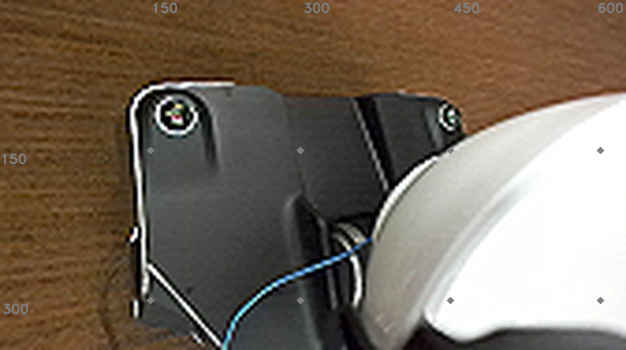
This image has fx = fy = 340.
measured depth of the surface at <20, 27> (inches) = 22.6
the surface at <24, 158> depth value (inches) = 22.6
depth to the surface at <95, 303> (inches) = 21.2
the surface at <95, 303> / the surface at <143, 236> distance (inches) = 8.7
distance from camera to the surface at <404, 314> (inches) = 7.3
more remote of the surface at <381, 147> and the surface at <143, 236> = surface at <381, 147>
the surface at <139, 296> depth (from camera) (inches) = 16.6
